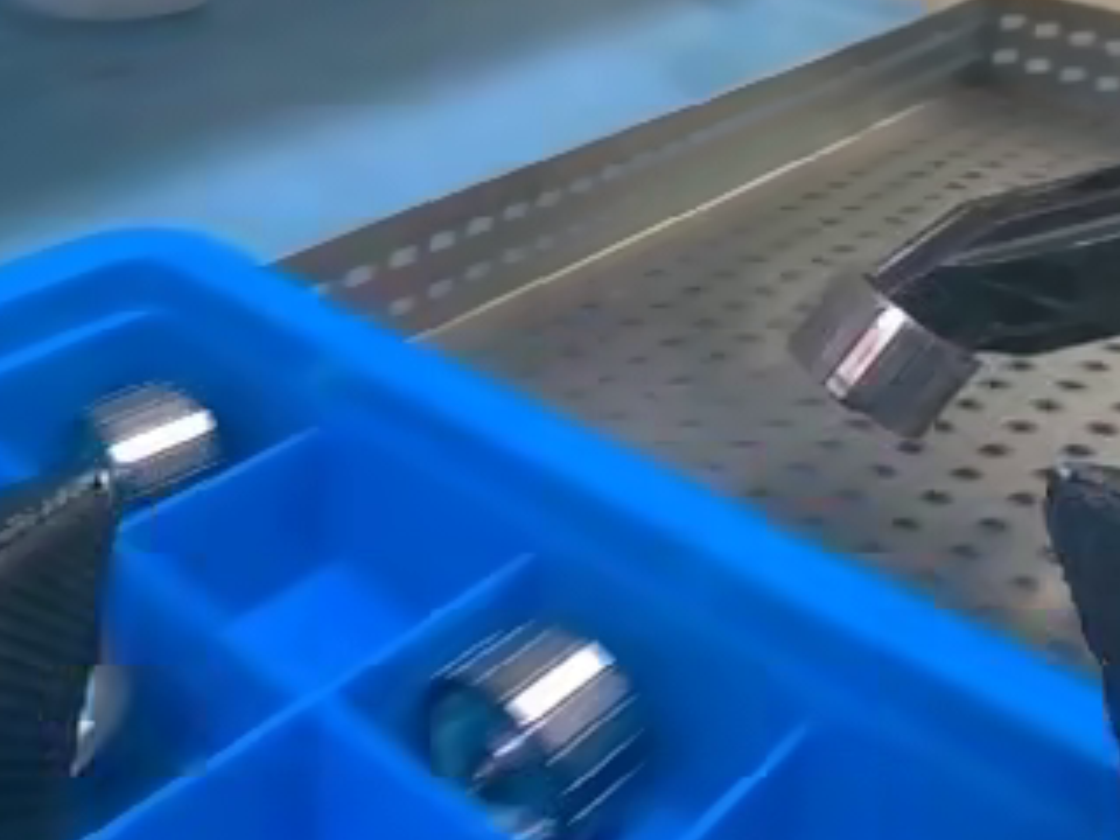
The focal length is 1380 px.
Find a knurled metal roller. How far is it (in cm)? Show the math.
Pixel: (537, 726)
Edges: (462, 657), (621, 800)
Size in pixels = √((621 - 462)² + (800 - 657)²) = 214 px
Actual size ≈ 3.4 cm
Distance = focal length · actual size / size in pixels = 1380 · 3.4 / 214 = 21.9 cm
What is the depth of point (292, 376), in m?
0.274
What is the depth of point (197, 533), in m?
0.255
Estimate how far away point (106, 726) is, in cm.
22.0
